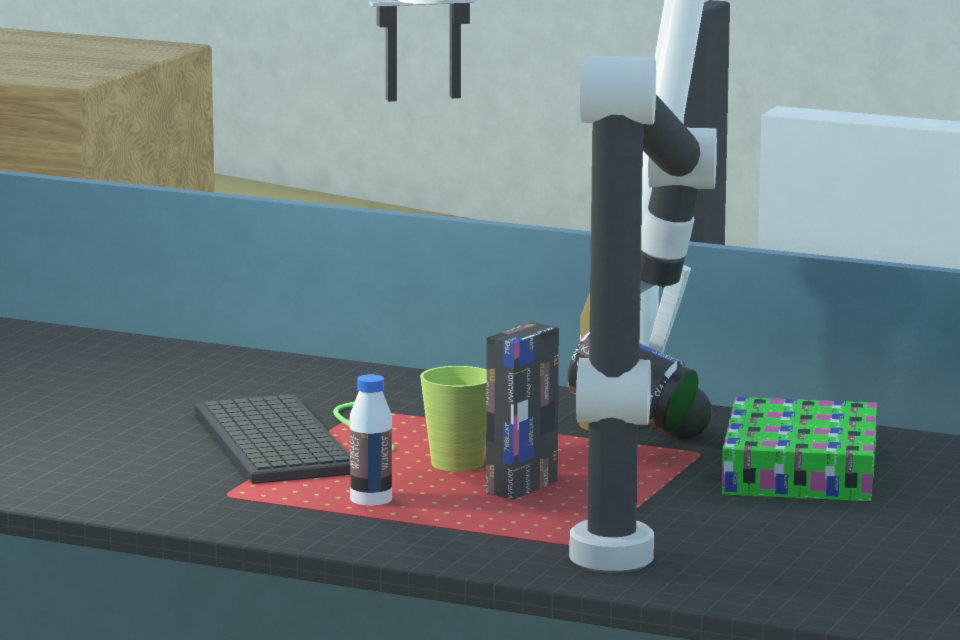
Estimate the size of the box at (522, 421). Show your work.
Real size ~ 19.6 cm
Edges: (522, 325), (522, 495)
Size in the image = 495 - 325 = 170 px
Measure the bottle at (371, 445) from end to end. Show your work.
Real size ~ 15.0 cm
Edges: (371, 375), (371, 504)
Size in the image = 504 - 375 = 129 px
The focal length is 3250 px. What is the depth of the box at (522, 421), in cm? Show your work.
Distance = focal length * real size / size in the image = 3250 * 19.6 / 170 = 374.7 cm
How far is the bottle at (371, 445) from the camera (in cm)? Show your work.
Distance = focal length * real size / size in the image = 3250 * 15.0 / 129 = 377.9 cm
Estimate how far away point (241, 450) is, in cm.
386.4
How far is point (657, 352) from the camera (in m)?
3.851
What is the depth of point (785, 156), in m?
5.105
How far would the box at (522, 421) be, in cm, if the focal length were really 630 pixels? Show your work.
Distance = focal length * real size / size in the image = 630 * 19.6 / 170 = 72.6 cm
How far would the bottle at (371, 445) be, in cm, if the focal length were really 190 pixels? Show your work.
Distance = focal length * real size / size in the image = 190 * 15.0 / 129 = 22.1 cm
